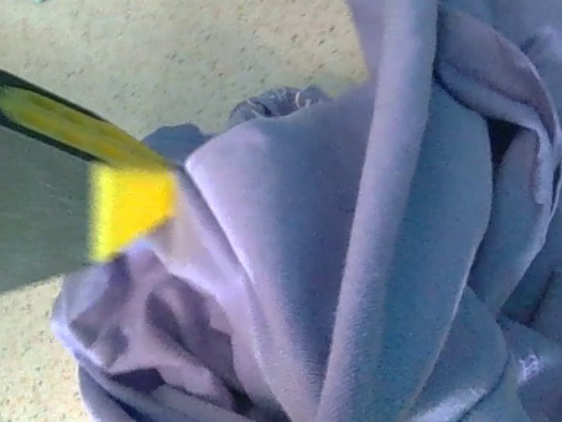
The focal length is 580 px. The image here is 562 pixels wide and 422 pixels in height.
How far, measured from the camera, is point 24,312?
0.386 m

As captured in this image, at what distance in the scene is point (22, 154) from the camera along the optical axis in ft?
0.549

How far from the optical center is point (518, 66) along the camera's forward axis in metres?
0.225

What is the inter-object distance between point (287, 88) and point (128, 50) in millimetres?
159

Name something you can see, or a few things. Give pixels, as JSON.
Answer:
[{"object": "fabric", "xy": [404, 224]}]

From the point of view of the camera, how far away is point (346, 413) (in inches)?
3.20

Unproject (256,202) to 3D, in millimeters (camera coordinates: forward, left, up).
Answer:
(134, 5, 2)

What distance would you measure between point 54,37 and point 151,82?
0.133 meters

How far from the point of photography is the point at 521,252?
0.224 meters

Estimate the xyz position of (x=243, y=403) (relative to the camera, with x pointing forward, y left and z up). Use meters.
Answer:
(0.242, 0.016, -0.082)

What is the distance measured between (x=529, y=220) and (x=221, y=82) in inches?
9.62

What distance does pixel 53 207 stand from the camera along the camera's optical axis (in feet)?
0.577

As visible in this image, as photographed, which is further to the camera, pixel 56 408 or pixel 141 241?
pixel 56 408

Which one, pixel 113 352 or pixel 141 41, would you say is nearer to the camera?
pixel 113 352

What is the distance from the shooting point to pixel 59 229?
179 millimetres

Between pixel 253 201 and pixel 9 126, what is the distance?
0.078m

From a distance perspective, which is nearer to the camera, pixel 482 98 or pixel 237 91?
pixel 482 98

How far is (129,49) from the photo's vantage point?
0.460 m
